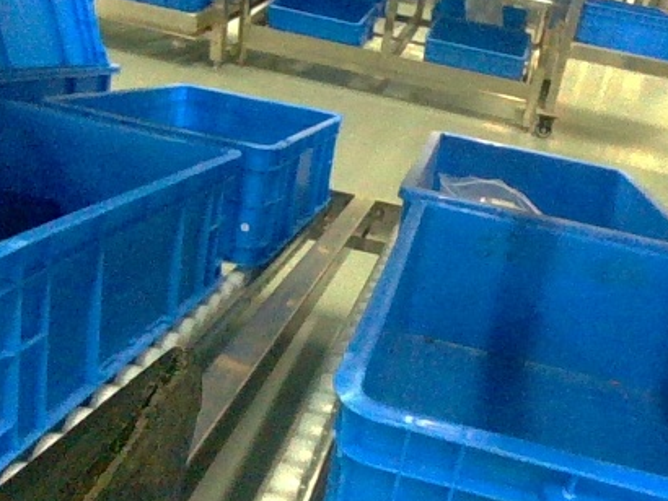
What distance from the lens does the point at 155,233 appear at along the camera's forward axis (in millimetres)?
602

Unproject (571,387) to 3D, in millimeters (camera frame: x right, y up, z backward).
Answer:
(254, -147, -682)

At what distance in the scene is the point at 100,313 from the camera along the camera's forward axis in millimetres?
532

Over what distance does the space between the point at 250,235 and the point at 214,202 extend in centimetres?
11.1

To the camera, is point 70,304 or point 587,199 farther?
point 587,199

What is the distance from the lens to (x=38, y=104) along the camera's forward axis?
2.717 ft

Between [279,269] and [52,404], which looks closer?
[52,404]

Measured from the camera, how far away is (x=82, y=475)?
7.6 cm

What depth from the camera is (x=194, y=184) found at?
0.66m

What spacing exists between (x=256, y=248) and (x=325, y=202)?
31.5cm

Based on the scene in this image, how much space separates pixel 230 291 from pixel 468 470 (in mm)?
524

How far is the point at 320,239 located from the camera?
0.97 metres

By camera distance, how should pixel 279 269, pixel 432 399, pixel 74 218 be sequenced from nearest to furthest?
pixel 74 218 → pixel 432 399 → pixel 279 269

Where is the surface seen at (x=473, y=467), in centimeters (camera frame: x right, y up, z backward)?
(6.5, -10.1, -30.1)

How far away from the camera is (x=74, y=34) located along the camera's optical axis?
3.645ft

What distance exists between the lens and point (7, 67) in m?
0.97

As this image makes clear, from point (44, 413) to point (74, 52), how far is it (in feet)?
2.64

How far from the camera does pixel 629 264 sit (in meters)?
0.66

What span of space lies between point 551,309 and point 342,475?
0.44m

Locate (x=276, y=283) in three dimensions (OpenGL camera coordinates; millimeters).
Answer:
(-74, -43, -866)

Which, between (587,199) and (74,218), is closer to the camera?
(74,218)

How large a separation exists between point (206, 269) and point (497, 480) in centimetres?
51.1

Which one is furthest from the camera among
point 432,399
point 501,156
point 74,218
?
point 501,156
